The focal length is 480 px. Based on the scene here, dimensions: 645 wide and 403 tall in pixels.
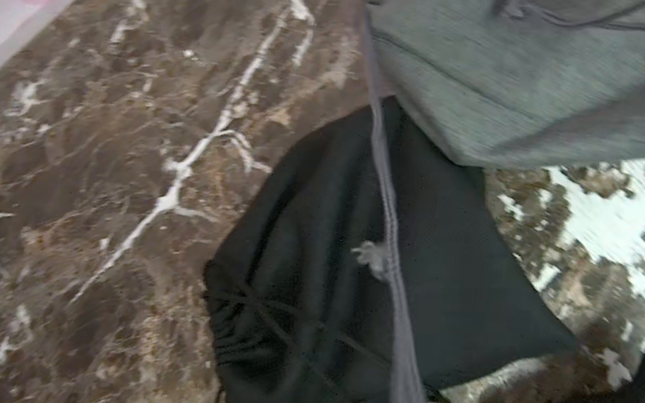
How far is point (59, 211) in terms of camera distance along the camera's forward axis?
42.8 cm

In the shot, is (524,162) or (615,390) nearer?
(524,162)

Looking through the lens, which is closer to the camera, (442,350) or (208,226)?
(442,350)

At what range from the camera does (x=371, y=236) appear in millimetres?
269

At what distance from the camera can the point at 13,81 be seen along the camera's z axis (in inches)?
18.60

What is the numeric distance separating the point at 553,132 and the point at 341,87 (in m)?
0.185

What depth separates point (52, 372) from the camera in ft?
1.306

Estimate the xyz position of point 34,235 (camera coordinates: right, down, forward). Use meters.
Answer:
(-0.215, 0.026, 0.430)

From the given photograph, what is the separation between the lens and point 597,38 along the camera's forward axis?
0.742ft

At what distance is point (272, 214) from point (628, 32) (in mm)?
218

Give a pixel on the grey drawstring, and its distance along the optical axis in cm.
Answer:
(382, 200), 26.9 cm

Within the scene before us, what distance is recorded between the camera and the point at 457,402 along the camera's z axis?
30.0 centimetres

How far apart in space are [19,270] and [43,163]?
8.1 cm

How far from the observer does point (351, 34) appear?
382mm

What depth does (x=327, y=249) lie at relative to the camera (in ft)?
0.865

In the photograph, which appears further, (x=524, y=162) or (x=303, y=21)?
(x=303, y=21)

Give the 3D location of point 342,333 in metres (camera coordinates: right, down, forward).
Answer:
(0.013, 0.067, 0.261)

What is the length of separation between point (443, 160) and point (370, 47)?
7.2cm
